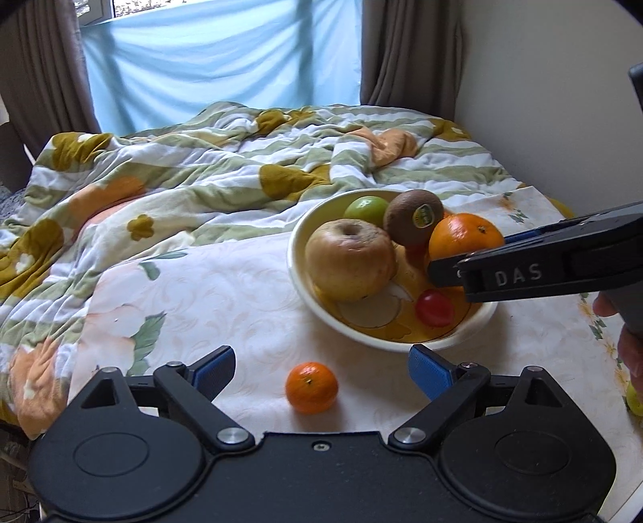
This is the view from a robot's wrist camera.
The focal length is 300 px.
real distance the surface at <247, 386> to the surface at <518, 371>: 22.8 cm
depth at the surface at <487, 102>: 90.6 cm
est. distance the surface at <487, 102> to the surface at <425, 318>: 115.9 cm
the surface at <247, 386> range from camera: 21.3 cm
the surface at <518, 371> observed depth: 21.3 cm
the surface at <425, 318> vs the surface at <123, 404> closest: the surface at <123, 404>
additional distance the surface at <259, 138> beyond the surface at <362, 337>: 69.5 cm
